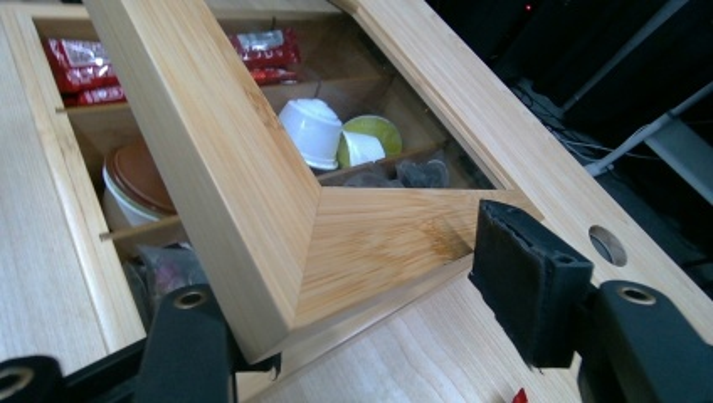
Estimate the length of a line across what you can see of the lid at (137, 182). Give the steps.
True size ≈ 3.4 cm
Opposite edges: (122, 148), (150, 209)
Size in the image = sqrt((150 - 122)^2 + (209 - 148)^2) = 67 px
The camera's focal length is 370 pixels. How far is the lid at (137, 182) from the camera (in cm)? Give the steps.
Depth = focal length * true size / size in the image = 370 * 3.4 / 67 = 18.8 cm
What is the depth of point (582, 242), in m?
0.378
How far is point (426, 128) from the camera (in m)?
0.271
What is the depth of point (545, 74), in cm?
199.8
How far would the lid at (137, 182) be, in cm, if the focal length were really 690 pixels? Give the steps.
Depth = focal length * true size / size in the image = 690 * 3.4 / 67 = 35.0 cm
